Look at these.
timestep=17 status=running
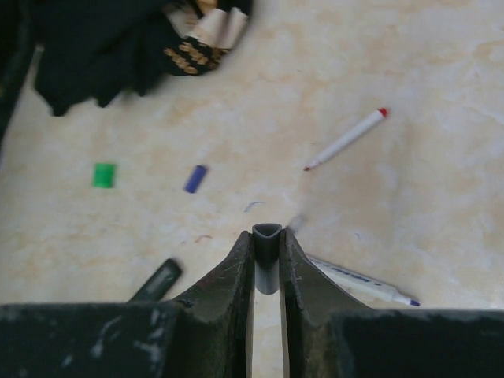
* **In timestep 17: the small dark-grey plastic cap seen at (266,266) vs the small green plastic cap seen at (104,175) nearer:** The small dark-grey plastic cap
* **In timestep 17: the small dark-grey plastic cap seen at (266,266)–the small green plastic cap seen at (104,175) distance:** 35 cm
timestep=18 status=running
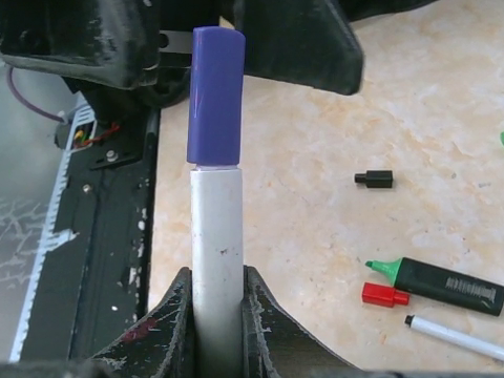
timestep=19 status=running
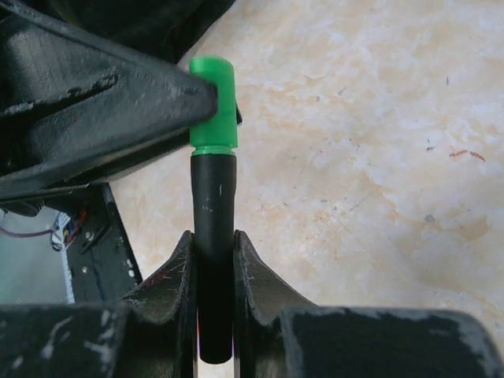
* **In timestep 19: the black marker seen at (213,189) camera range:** 11 cm
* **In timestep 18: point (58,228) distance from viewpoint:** 50 cm
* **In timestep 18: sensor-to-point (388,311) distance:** 35 cm
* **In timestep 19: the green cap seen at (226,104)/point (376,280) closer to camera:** The green cap seen at (226,104)
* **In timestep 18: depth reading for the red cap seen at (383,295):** 34 cm
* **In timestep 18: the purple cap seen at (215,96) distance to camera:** 10 cm
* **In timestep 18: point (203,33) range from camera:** 10 cm
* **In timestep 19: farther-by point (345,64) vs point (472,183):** 11 cm
